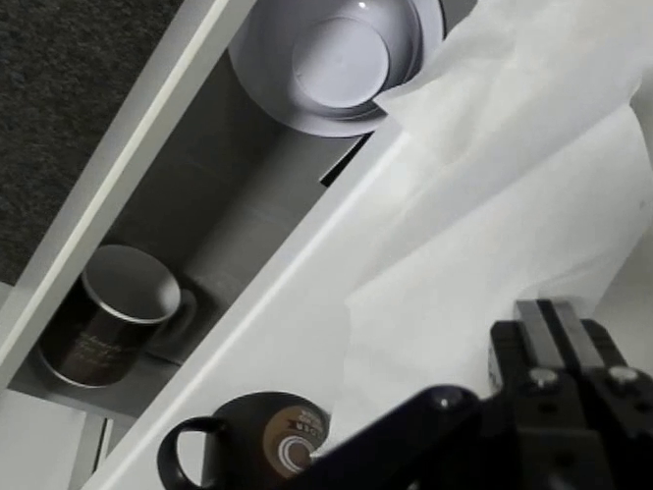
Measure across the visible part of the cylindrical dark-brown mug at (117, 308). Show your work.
Actual size ≈ 13.1 cm
Endpoints: (68, 383), (152, 257)
Size in pixels = sqrt((152 - 68)^2 + (383 - 257)^2) = 151 px
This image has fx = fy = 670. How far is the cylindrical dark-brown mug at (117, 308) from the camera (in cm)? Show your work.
Depth = focal length * actual size / size in pixels = 670 * 13.1 / 151 = 58.1 cm
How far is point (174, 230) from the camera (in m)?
0.61
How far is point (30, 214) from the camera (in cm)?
136.8
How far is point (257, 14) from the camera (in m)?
0.48
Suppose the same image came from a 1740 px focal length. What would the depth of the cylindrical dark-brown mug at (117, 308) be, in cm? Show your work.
Depth = focal length * actual size / size in pixels = 1740 * 13.1 / 151 = 151.0 cm
